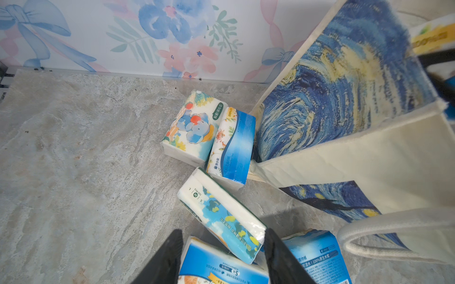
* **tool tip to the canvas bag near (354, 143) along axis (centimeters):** 7.3
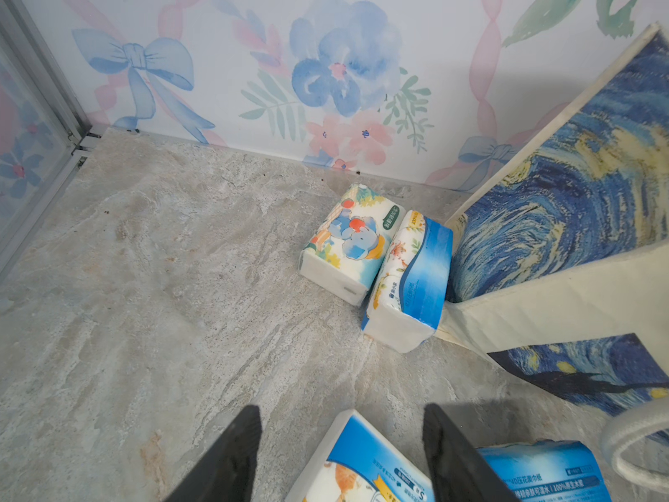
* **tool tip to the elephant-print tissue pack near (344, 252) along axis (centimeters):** 24.0
